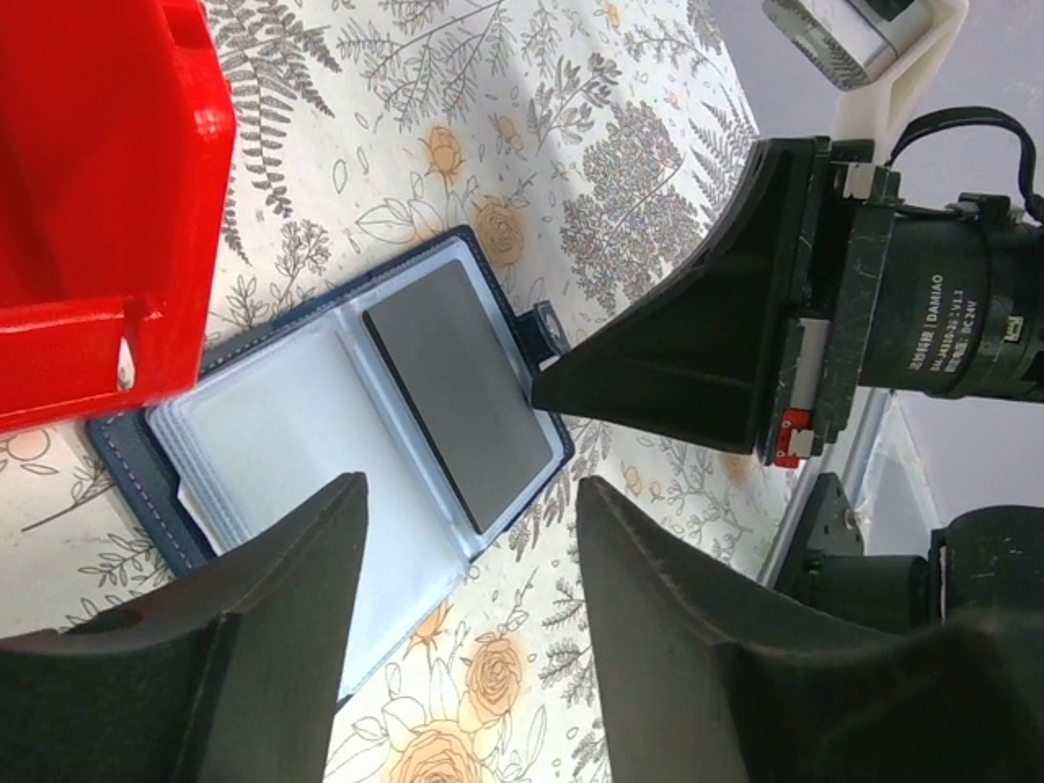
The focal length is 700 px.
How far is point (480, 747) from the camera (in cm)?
23.6
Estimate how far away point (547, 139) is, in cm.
32.6
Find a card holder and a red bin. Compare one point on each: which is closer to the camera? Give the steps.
Card holder: at (376, 387), depth ≈ 21.9 cm
Red bin: at (10, 129), depth ≈ 16.0 cm
Depths: 16.0 < 21.9
Closer: red bin
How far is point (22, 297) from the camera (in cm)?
16.2
